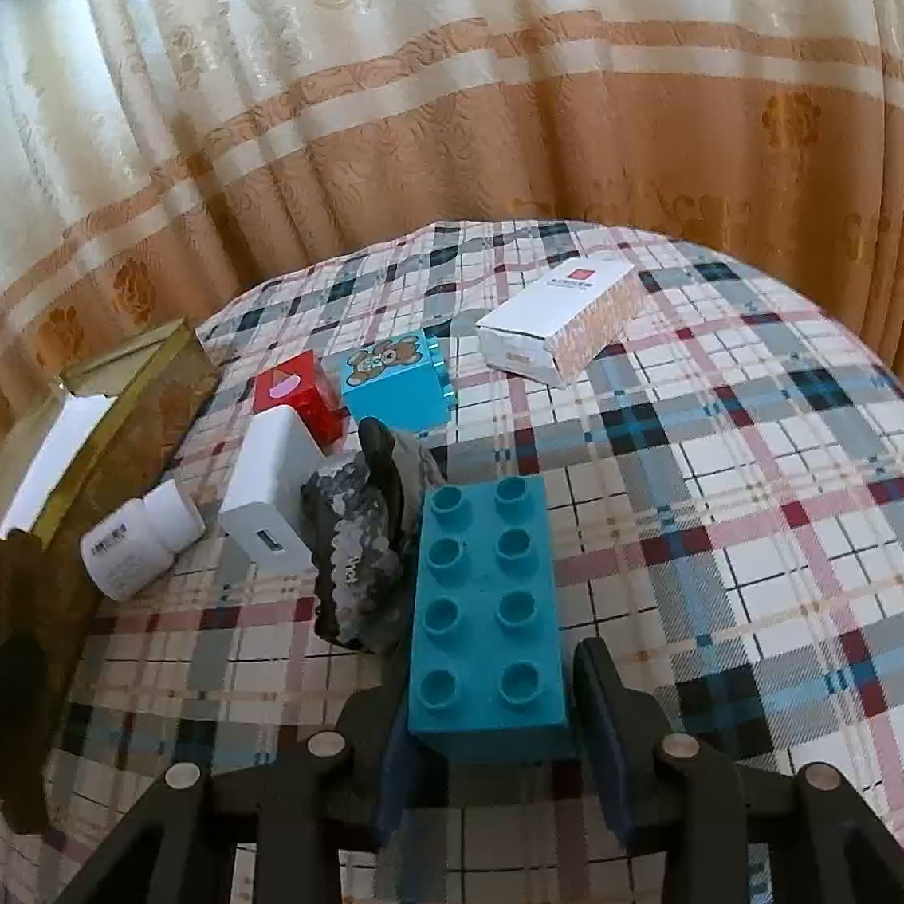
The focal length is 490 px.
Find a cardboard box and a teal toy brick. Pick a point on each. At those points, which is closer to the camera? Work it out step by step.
Cardboard box: at (552, 326), depth ~ 18.7 cm
Teal toy brick: at (485, 667), depth ~ 9.2 cm
Depths: 9.2 < 18.7
Answer: teal toy brick
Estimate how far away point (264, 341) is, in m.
0.310
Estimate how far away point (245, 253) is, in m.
0.410
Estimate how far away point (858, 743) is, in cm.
8.7
